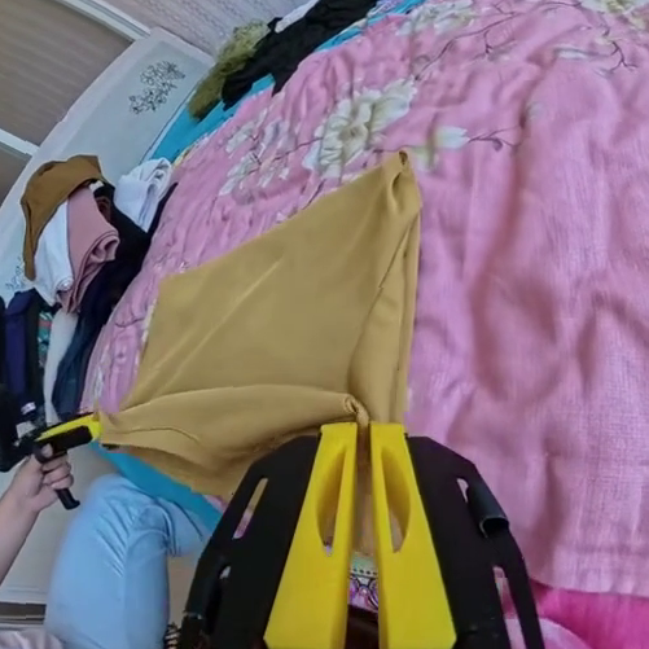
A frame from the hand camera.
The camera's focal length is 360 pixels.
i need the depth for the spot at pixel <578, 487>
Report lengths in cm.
12.8 cm

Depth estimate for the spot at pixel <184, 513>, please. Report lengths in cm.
57.8 cm

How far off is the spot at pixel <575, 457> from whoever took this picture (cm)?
13.4 cm

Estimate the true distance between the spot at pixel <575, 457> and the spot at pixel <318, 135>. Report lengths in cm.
52.2 cm

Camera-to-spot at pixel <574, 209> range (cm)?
18.9 cm

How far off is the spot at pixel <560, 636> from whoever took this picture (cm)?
10.8 cm

